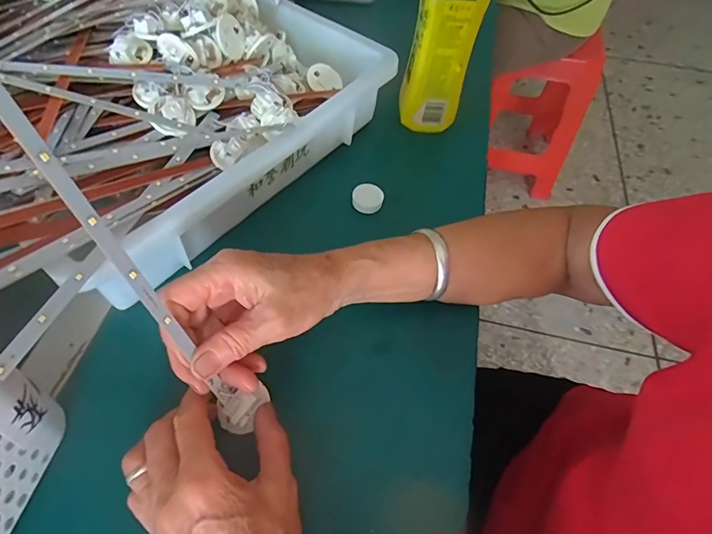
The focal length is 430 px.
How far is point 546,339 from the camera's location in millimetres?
1200

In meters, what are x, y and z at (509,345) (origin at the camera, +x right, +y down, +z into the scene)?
(0.419, 0.216, 1.183)

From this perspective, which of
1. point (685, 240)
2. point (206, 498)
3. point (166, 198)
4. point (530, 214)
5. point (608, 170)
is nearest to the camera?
point (206, 498)

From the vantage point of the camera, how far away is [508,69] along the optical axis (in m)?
1.150

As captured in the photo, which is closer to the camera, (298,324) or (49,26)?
(298,324)

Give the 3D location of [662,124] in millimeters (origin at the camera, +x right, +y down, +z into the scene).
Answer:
(1210, -564, 1738)

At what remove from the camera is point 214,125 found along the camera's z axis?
0.384m

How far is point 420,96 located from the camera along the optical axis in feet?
1.502

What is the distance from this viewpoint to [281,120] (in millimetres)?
371

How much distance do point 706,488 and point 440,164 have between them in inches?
15.82

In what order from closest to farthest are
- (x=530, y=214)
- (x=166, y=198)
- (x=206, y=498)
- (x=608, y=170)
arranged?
(x=206, y=498) < (x=166, y=198) < (x=530, y=214) < (x=608, y=170)

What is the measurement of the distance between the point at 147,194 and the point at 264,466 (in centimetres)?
21.0

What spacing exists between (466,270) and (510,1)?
3.044 ft

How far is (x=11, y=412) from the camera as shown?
0.232 meters

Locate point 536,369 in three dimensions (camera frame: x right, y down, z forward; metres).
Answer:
(0.482, 0.276, 1.164)

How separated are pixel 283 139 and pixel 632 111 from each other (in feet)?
6.280

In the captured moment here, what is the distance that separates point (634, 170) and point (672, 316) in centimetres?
161.6

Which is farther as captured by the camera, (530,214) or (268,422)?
(530,214)

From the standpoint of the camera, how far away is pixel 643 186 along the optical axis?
1.543 metres

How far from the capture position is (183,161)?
350 mm

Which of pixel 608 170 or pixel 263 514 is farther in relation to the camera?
pixel 608 170

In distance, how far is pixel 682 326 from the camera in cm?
26.7

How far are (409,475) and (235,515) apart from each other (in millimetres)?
131
